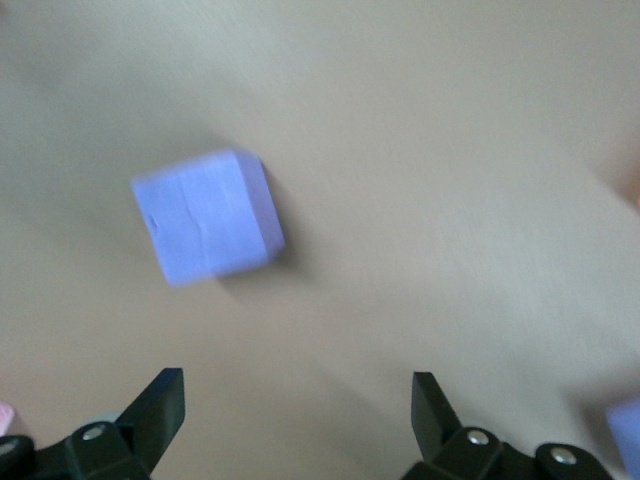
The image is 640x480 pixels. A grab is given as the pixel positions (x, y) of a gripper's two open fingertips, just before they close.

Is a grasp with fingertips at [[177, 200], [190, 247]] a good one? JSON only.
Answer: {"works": false, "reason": "too_narrow"}

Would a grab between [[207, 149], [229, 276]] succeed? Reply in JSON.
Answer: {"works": true}

